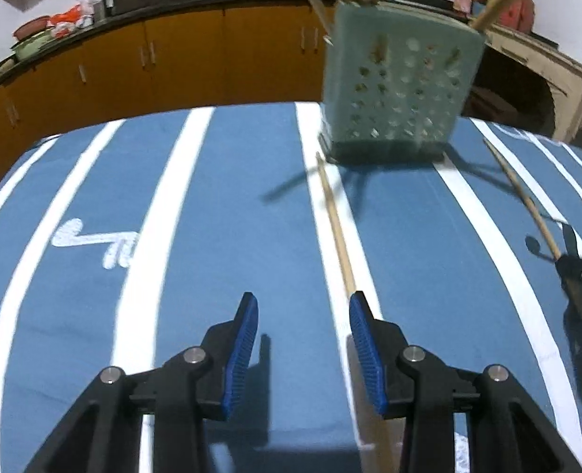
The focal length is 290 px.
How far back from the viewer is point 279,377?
0.449ft

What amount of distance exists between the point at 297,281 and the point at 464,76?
224mm

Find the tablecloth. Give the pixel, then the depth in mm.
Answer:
(221, 215), 213 mm

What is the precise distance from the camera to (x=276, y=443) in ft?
0.372

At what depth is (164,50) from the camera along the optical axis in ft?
3.454

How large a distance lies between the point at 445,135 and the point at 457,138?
0.090 m

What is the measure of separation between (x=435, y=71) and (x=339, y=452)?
271mm

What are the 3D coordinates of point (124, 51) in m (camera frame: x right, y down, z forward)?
(-0.816, -0.879, 1.009)

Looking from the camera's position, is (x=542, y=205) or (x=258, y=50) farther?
(x=258, y=50)

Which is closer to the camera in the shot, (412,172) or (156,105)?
(412,172)

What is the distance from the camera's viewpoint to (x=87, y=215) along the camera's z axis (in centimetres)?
21.3

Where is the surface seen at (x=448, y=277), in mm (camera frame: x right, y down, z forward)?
(107, 28, 176)

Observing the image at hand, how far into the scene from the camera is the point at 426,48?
0.171 meters

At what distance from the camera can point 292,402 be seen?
5.04 inches

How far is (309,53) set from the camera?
1.144 meters

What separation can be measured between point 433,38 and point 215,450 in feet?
0.980

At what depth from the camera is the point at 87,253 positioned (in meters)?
0.186

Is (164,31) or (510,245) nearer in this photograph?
(510,245)
